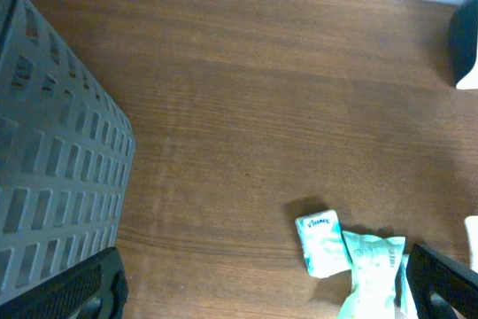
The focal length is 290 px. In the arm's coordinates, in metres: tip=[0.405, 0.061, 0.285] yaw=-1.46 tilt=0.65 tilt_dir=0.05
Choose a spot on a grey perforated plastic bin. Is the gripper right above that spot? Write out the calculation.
Grey perforated plastic bin: at (58, 138)
Going straight down, the gripper lands at: (257, 227)
Error right in the picture ≈ -0.146 m
Error up in the picture ≈ 0.069 m
Picture right, in the arm's axes = (cos(yaw), sin(yaw)) = (cos(-1.46), sin(-1.46)) = (0.111, -0.994)
Picture up, in the arm's axes = (-sin(yaw), cos(yaw)) = (0.994, 0.111)
Move = error right * picture right + error up * picture up = -0.146 * (0.111, -0.994) + 0.069 * (0.994, 0.111) = (0.052, 0.153) m
Goal = tip + move = (0.405, 0.061) + (0.052, 0.153) = (0.457, 0.214) m
Length of the move = sqrt(0.052^2 + 0.153^2) = 0.162 m
Lined up (within 0.02 m)? 0.162 >= 0.02, so no
